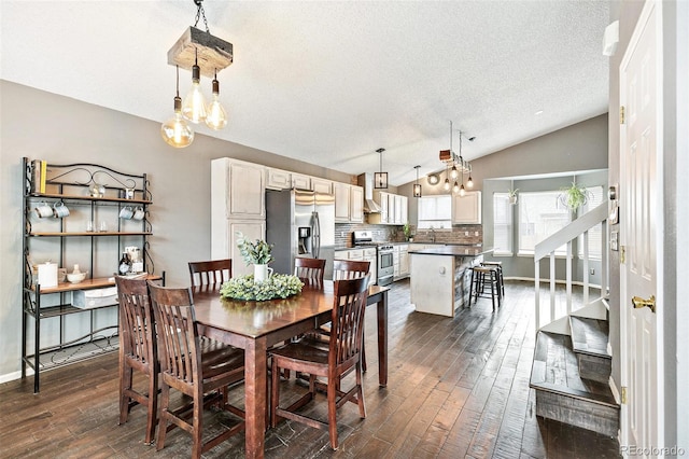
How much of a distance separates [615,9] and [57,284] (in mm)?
4851

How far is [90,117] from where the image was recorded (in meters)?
3.22

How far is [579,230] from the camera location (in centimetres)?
296

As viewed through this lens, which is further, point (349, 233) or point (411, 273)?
point (349, 233)

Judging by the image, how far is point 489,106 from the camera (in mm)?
4957

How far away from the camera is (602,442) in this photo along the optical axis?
6.52ft

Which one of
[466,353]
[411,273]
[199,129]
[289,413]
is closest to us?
[289,413]

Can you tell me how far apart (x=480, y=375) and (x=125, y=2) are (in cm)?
409

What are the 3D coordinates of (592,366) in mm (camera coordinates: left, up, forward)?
(-1830, -1012, 2352)

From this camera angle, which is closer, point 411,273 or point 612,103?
point 612,103

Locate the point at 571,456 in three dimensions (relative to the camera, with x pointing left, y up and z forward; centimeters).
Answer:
(-132, -132, 186)

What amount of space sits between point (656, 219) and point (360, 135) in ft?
14.7

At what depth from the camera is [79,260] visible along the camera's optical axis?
319 cm

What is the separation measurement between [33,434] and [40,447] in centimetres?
20

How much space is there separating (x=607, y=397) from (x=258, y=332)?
2288mm

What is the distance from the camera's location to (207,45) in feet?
6.45

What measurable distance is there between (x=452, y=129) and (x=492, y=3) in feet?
10.4

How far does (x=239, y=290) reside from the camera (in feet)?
7.68

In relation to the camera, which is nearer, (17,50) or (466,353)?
(17,50)

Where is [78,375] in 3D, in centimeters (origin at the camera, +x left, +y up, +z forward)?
(238, -130, 284)

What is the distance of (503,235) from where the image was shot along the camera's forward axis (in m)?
8.09

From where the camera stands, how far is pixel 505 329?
13.7 feet

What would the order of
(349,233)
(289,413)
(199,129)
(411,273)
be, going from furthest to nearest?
1. (349,233)
2. (411,273)
3. (199,129)
4. (289,413)
